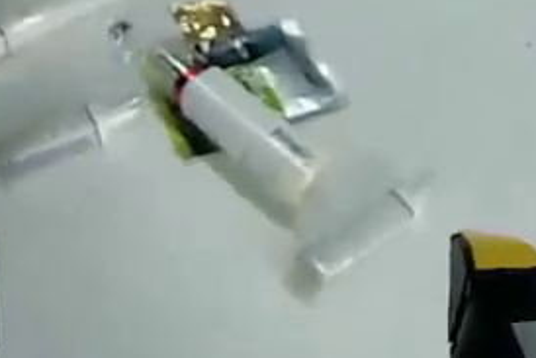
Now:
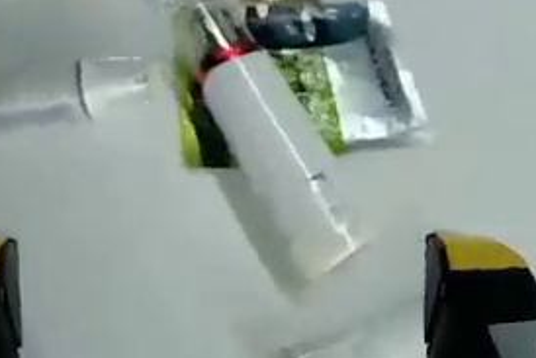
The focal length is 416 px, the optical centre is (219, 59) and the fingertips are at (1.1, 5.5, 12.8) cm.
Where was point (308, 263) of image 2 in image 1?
[287, 194]
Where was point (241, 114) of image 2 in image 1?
[213, 110]
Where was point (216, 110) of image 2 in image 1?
[193, 117]
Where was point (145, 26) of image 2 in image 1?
[120, 74]
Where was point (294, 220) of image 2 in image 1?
[269, 166]
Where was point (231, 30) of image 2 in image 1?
[189, 61]
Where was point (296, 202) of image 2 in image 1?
[267, 154]
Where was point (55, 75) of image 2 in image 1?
[70, 116]
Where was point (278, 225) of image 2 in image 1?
[259, 178]
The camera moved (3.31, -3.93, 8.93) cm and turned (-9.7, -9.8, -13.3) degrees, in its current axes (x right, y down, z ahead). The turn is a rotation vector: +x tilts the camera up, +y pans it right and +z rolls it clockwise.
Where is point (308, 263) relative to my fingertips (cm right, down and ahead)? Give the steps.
Same point in image 1: (287, 194)
Lens distortion: too large to triangulate
Estimated depth ≈ 17.3 cm
Right of the camera ≈ 4.1 cm
Down from the camera ≈ 9.4 cm
Offset = (right, down, depth) − fingertips = (4.1, 9.4, 17.3) − (1.1, 5.5, 12.8) = (3.0, 3.9, 4.5) cm
Between the fingers? no
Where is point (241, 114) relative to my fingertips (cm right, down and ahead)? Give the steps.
Same point in image 1: (213, 110)
Lens distortion: small
Without the rotation = (213, 110) rotated by (9.7, 9.8, 13.3) degrees = (281, 45)
Shift in y = 45 − 114 = -69 px
Pixels from centre = 45 − 59 = -14 px
Depth = (focal length × move down − pixels from centre × move ahead) ÷ shift = (416 × (-3.93) − (-14) × 8.93) ÷ (-69) = (-1634.88 − (-125.02)) ÷ (-69) = -1509.86 ÷ (-69) = 21.9 cm
Right of the camera = (x − centre x) × depth ÷ focal length = (241 − 219) × 21.9 ÷ 416 = 1.2 cm
Down from the camera = (y − centre y) × depth ÷ focal length = (114 − 59) × 21.9 ÷ 416 = 2.9 cm
Offset = (right, down, depth) − fingertips = (1.2, 2.9, 21.9) − (1.1, 5.5, 12.8) = (0.1, -2.6, 9.1) cm
Between the fingers? no
